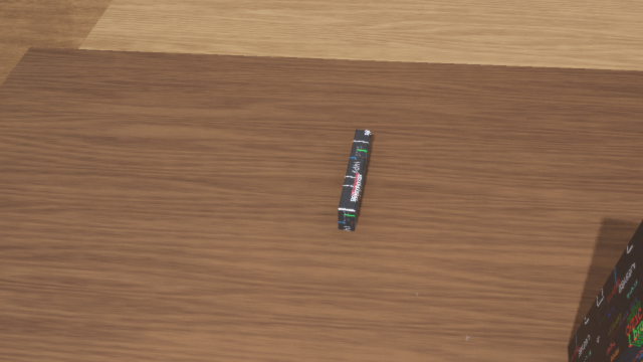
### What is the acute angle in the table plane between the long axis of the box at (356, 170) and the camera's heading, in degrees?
12

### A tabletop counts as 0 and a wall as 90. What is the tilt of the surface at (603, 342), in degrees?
90

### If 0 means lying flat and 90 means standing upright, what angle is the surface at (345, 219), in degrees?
90

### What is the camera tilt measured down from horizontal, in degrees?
47

